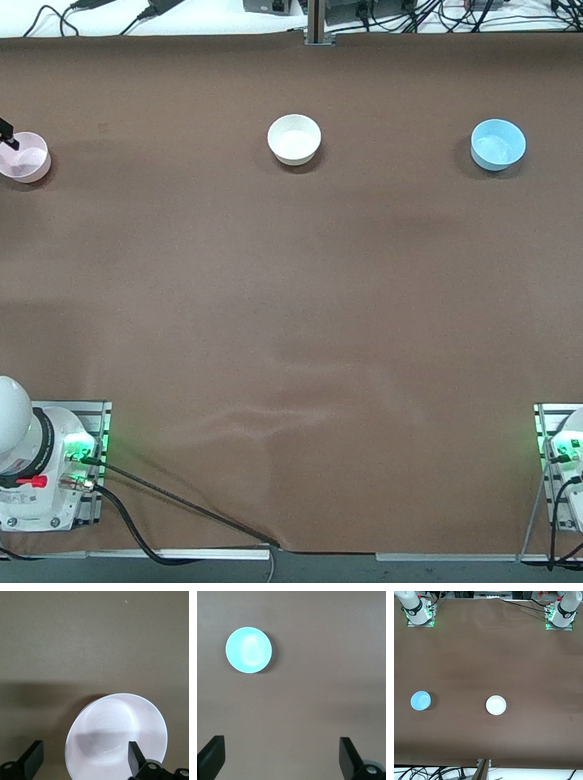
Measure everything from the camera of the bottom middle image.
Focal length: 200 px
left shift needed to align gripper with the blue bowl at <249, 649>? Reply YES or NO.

YES

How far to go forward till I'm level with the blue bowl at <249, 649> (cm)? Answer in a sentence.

Only counting the approach direction, the blue bowl at <249, 649> is forward of the fingertip plane by 39.7 cm.

